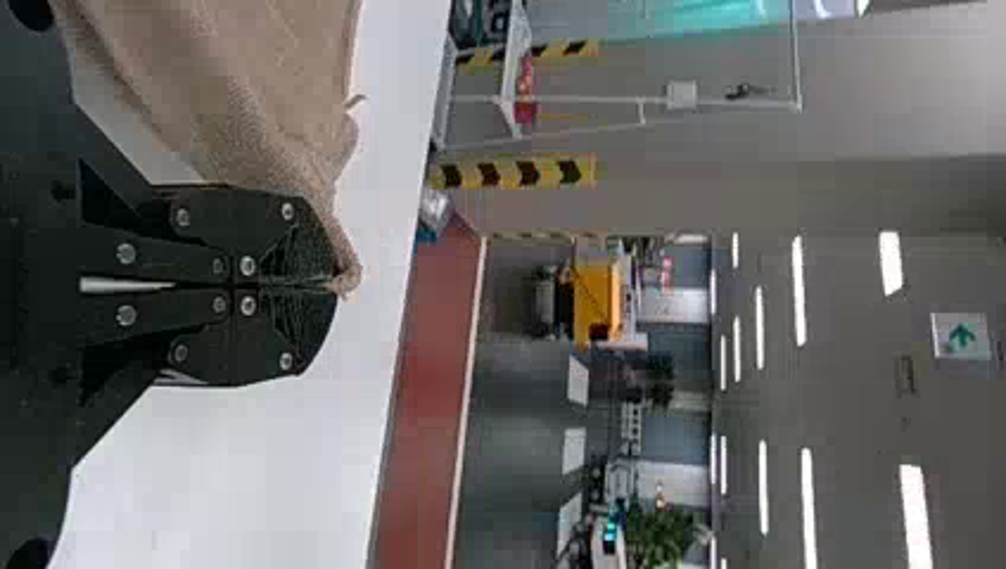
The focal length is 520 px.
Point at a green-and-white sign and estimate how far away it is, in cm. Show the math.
Location: (962, 342)
Edges: (960, 314), (960, 359)
Apparent span = 359 - 314 = 45 px
True span ~ 22.3 cm
Distance = focal length * true span / apparent span = 520 * 22.3 / 45 = 257.7 cm
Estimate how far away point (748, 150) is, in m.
2.09
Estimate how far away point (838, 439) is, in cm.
468.5
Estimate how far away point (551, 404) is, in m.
5.67
